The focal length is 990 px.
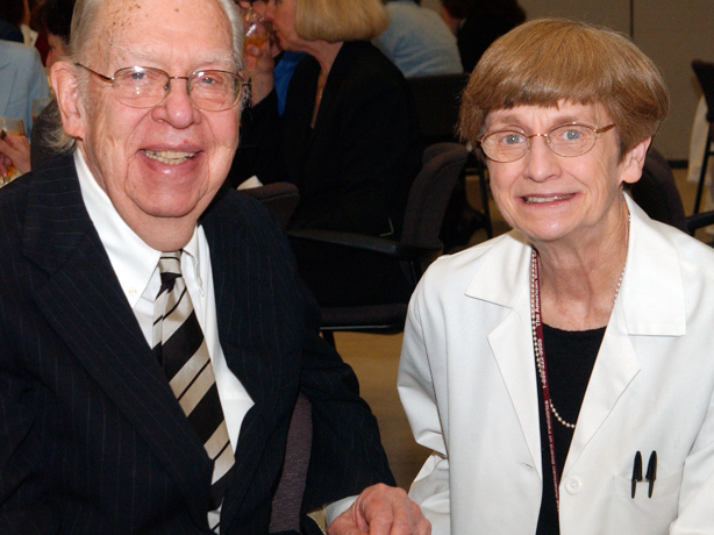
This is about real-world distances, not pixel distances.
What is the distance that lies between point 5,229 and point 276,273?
47 cm

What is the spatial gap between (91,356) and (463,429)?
0.66 meters

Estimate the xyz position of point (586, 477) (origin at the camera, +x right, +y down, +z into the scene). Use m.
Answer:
(0.35, 0.32, 1.53)

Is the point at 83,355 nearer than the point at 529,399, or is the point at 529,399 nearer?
the point at 83,355

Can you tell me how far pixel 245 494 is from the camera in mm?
1473

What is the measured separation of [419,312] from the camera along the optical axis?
5.88 ft

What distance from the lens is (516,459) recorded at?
5.31 feet

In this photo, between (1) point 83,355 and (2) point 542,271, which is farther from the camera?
(2) point 542,271

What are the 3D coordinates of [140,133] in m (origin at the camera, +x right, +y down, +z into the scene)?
(-0.32, -0.20, 1.46)

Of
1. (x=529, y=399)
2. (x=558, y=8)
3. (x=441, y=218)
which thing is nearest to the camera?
(x=529, y=399)

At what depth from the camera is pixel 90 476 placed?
4.35ft

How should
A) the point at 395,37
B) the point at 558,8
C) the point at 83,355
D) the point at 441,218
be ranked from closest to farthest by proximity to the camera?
the point at 83,355
the point at 441,218
the point at 395,37
the point at 558,8

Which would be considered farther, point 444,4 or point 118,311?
point 444,4

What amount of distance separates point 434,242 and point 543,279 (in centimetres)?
148

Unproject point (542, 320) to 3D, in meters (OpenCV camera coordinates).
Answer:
(0.32, 0.09, 1.70)

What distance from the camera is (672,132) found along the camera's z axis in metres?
9.34

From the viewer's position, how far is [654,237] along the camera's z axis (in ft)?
5.27

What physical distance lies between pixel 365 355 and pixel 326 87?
1564 millimetres

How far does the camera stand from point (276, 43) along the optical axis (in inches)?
165

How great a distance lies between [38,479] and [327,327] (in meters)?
1.87

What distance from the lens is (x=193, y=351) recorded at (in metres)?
1.47

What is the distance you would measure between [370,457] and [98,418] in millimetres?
540

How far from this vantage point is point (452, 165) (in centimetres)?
313
